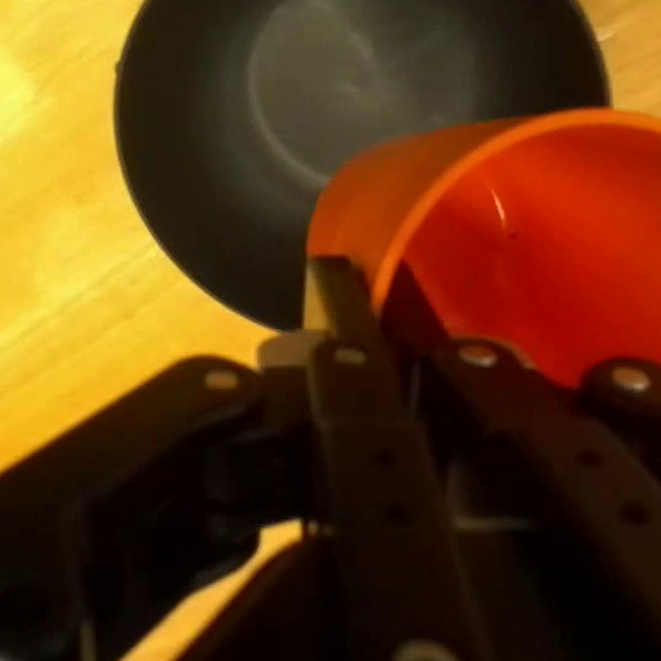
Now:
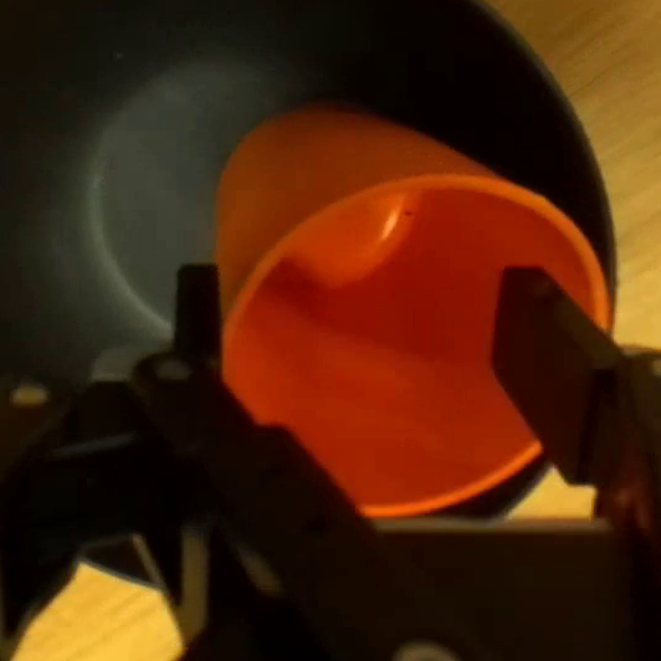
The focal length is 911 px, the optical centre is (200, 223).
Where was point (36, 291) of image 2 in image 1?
[210, 129]
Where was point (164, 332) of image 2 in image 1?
[293, 166]
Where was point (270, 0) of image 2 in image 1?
out of view
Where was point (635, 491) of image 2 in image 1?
on the gripper
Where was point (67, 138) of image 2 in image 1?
[243, 22]
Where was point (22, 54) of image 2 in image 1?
out of view
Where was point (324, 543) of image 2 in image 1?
on the gripper
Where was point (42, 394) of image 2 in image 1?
on the gripper
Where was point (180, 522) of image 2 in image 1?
on the gripper
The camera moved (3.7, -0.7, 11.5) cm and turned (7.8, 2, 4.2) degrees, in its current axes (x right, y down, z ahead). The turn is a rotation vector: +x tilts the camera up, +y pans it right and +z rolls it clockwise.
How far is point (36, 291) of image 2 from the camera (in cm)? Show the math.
Same point in image 1: (210, 129)
Lens distortion: small
Without the rotation = (210, 129) rotated by (-7.8, -2, -4.2) degrees = (176, 254)
Parallax in x = 176 − 36 = 140 px
Pixels from centre = 176 − 200 = -24 px
Depth = (focal length × move right − pixels from centre × move ahead) ÷ parallax = (911 × 3.7 − (-24) × 11.5) ÷ 140 = (3370.7 − (-276)) ÷ 140 = 3646.7 ÷ 140 = 26.0 cm
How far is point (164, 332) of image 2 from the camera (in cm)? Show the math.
Same point in image 1: (293, 166)
Lens distortion: small
Without the rotation = (293, 166) rotated by (-7.8, -2, -4.2) degrees = (261, 285)
Parallax in x = 261 − 164 = 97 px
Pixels from centre = 261 − 200 = 61 px
Depth = (focal length × move right − pixels from centre × move ahead) ÷ parallax = (911 × 3.7 − 61 × 11.5) ÷ 97 = (3370.7 − 701.5) ÷ 97 = 2669.2 ÷ 97 = 27.5 cm
